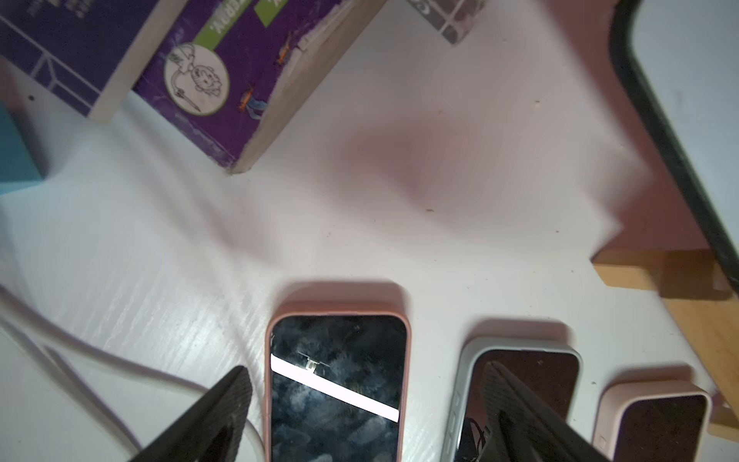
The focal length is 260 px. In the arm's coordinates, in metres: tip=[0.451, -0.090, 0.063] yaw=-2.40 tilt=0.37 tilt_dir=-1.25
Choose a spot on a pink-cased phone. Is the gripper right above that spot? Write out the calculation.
Pink-cased phone: at (306, 308)
Going straight down, the gripper lands at: (355, 322)
Gap right in the picture ≈ -0.025 m
Gap up in the picture ≈ 0.007 m
Picture right, in the arm's axes = (cos(yaw), sin(yaw)) = (cos(-2.40), sin(-2.40)) = (-0.737, -0.675)
Picture up, in the arm's axes = (-sin(yaw), cos(yaw)) = (0.675, -0.737)
Move = gap right × picture right + gap up × picture up = -0.025 × (-0.737, -0.675) + 0.007 × (0.675, -0.737) = (0.023, 0.012) m
New position = tip + move = (0.451, -0.090) + (0.023, 0.012) = (0.474, -0.078) m
Distance to move = √(0.023² + 0.012²) = 0.026 m
Lined up (within 0.02 m)? 0.026 ≥ 0.02, so no
